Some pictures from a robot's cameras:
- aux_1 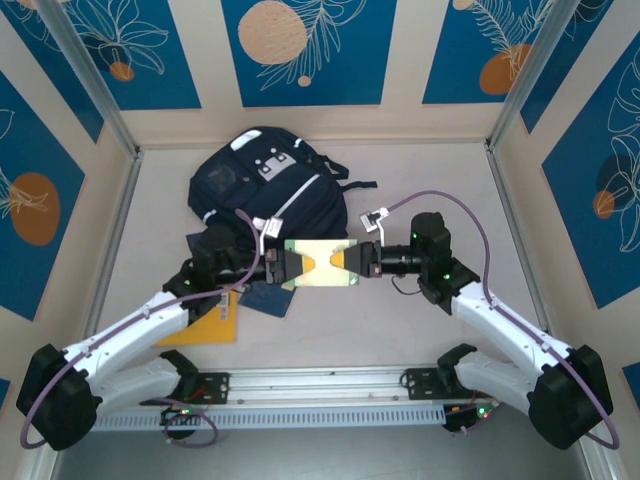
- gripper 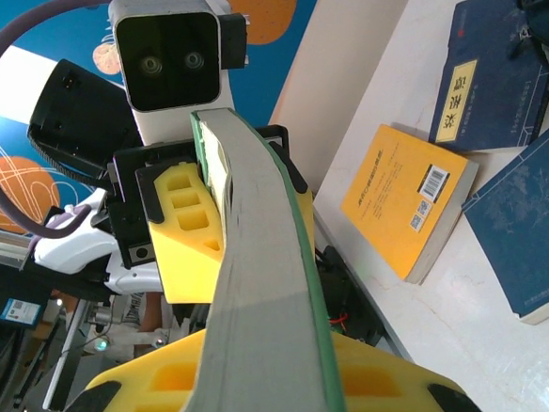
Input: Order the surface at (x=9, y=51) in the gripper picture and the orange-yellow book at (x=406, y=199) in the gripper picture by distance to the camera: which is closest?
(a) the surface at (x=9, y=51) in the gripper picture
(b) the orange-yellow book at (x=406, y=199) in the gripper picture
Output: (b)
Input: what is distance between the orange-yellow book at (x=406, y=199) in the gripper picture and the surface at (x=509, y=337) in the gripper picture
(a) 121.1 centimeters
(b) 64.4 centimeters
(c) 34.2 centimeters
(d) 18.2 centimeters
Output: (d)
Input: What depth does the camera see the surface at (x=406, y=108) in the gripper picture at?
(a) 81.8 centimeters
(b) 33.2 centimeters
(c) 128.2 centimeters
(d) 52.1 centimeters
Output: (d)
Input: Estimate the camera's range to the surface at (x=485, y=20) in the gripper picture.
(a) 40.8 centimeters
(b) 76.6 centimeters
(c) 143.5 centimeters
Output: (a)
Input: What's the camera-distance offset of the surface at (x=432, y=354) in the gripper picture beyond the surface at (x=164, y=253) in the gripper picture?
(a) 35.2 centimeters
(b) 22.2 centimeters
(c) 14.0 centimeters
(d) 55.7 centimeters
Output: (b)
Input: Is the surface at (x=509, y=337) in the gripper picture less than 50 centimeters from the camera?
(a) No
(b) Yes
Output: (b)
